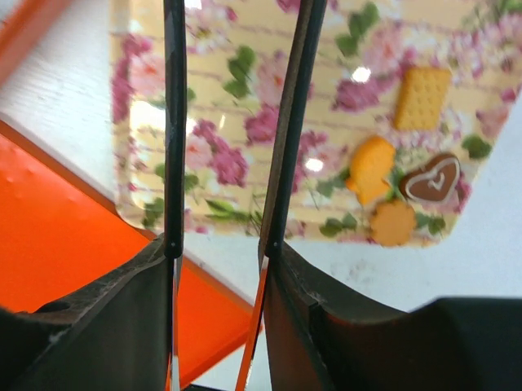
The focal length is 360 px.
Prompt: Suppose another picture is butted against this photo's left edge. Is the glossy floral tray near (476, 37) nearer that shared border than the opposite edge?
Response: no

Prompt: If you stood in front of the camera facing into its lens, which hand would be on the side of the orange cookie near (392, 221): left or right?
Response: left

